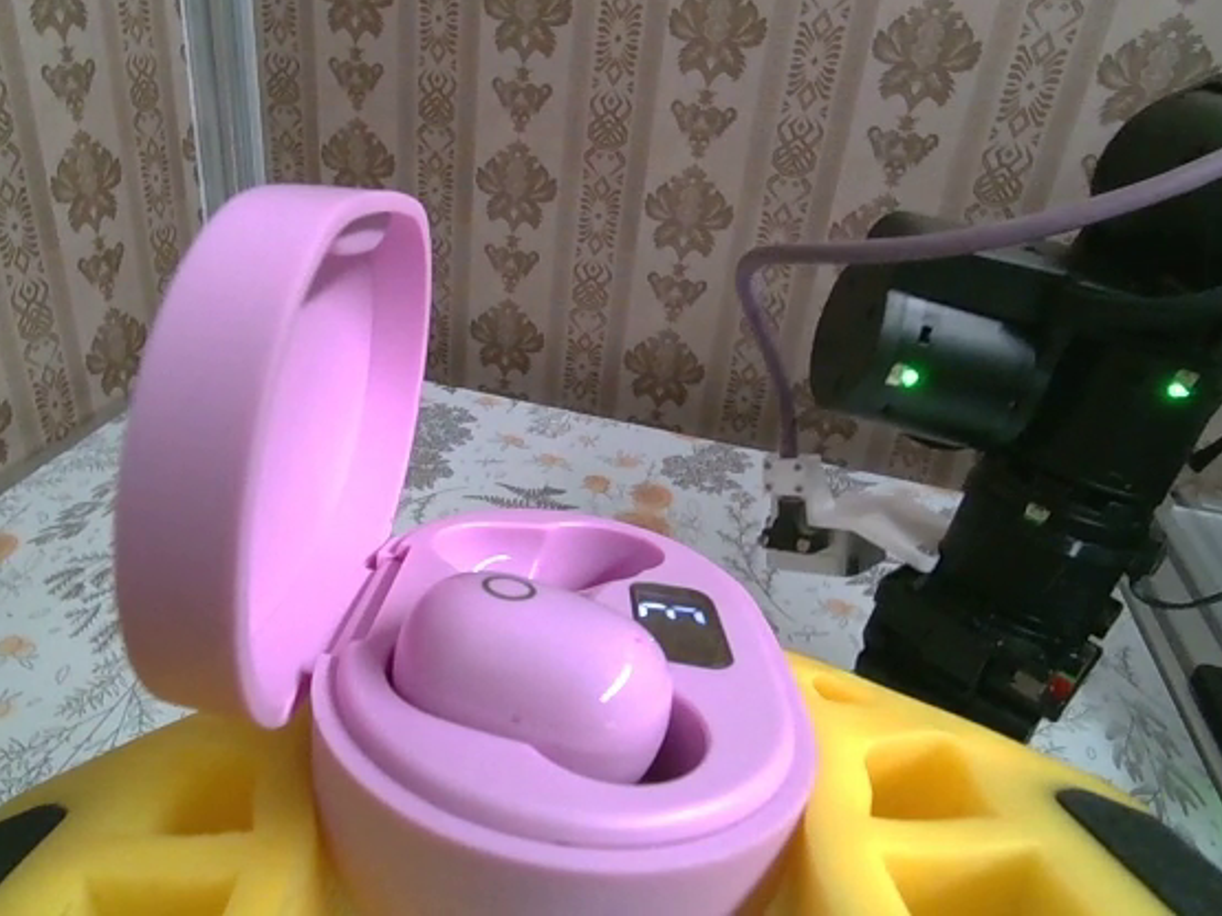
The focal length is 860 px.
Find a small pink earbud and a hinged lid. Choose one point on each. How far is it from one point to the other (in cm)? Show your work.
Small pink earbud: at (511, 657), depth: about 6.6 cm
Hinged lid: at (260, 375), depth: about 5.8 cm
Offset in the image plane: about 2.7 cm
Depth offset = 6.6 - 5.8 = 0.8 cm
Distance = sqrt(offset in the image plane^2 + depth offset^2) = sqrt(2.7^2 + 0.8^2) = 2.8 cm
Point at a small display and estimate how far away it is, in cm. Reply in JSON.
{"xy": [681, 617], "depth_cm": 8.3}
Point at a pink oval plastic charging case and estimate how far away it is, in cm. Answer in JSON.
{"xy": [461, 833], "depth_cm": 5.7}
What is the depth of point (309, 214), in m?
0.065
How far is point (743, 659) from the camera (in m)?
0.078
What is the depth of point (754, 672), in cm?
7.6
